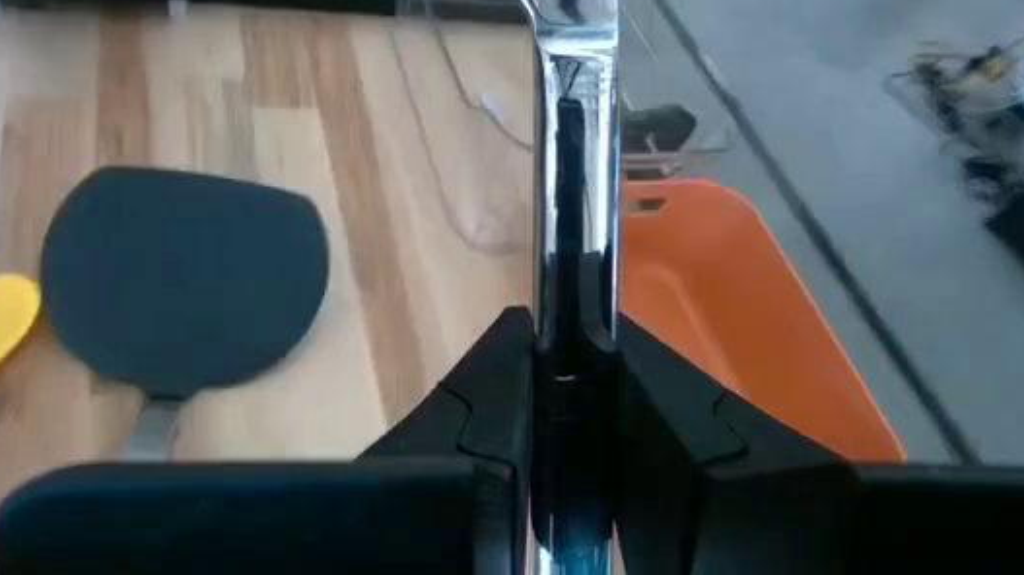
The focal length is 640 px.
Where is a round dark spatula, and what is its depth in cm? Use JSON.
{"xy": [185, 261], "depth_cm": 31.0}
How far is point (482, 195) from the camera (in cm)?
43.6
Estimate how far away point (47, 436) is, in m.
0.273
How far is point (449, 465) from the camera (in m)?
0.036
